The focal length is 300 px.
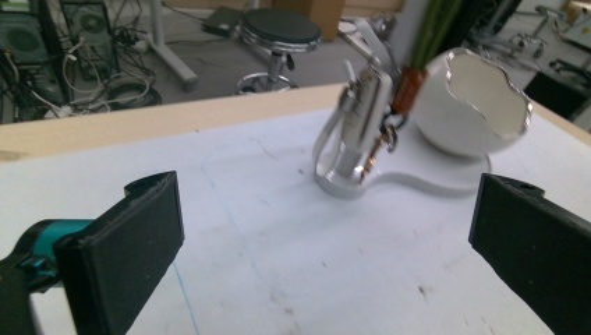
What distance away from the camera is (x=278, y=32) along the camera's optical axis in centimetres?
107.2

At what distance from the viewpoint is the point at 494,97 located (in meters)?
0.388

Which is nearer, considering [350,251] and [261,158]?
[350,251]

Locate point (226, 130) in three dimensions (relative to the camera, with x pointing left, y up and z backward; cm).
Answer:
(7.9, 4.2, -34.4)

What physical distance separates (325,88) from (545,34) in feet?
15.449

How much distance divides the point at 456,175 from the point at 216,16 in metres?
2.171

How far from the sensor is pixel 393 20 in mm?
2342

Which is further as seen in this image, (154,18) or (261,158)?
(154,18)

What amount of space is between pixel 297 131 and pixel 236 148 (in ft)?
0.271

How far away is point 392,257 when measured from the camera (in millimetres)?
269

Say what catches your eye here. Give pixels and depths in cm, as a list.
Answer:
- holder [363, 119]: 23.8 cm

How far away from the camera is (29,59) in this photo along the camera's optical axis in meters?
1.085

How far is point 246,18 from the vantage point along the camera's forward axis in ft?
3.631

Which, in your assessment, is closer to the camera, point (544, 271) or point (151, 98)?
point (544, 271)

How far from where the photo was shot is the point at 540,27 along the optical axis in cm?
337.5

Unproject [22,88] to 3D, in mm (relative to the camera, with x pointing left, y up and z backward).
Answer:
(1015, 293, -1117)

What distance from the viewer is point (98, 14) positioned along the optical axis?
123.4cm

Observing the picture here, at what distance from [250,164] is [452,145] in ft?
0.768
